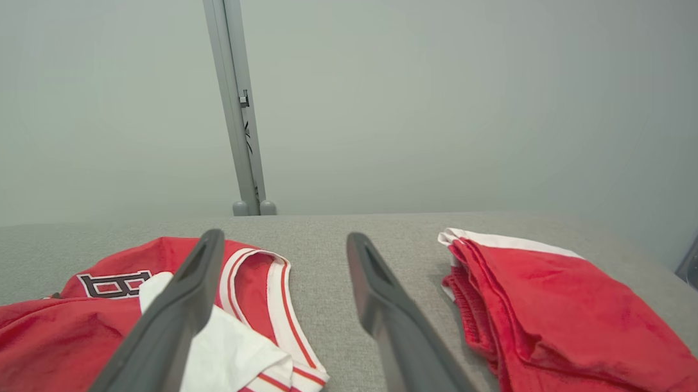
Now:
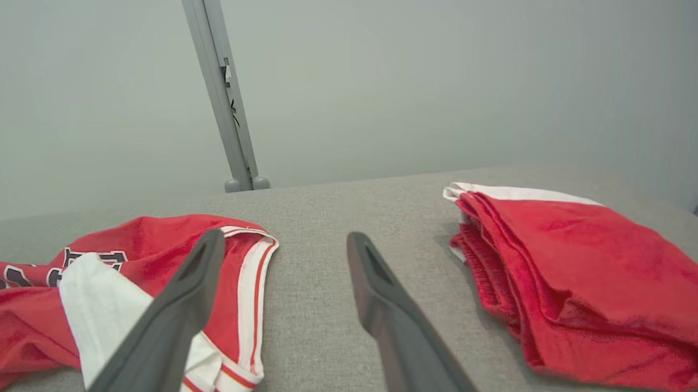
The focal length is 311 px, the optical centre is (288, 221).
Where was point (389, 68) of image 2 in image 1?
[396, 111]
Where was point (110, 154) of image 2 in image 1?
[126, 169]
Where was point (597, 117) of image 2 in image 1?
[589, 168]
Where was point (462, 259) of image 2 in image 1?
[451, 298]
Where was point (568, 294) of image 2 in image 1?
[539, 338]
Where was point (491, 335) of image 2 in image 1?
[473, 370]
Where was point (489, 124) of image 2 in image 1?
[487, 168]
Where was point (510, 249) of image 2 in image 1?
[492, 294]
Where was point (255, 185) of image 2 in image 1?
[262, 208]
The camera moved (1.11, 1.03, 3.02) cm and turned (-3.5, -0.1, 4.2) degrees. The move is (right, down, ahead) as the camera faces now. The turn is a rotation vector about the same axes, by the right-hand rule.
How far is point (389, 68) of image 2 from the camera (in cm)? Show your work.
Match in image 1: (396, 111)
Lens distortion: small
Without the rotation = (396, 111) rotated by (3.5, 0.1, -4.2) degrees = (390, 81)
Shift in y = 81 - 68 = 13 px
Pixels from centre = 81 - 221 = -140 px
Depth = (focal length · move down - pixels from centre · move ahead) / shift = (311 · 1.03 - (-140) · 3.02) / 13 = (320.33 - (-422.8)) / 13 = 743.13 / 13 = 57.2 cm
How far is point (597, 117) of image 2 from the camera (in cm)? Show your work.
Match in image 1: (589, 168)
Lens distortion: too large to triangulate
Depth by eye ≈ 56.3 cm
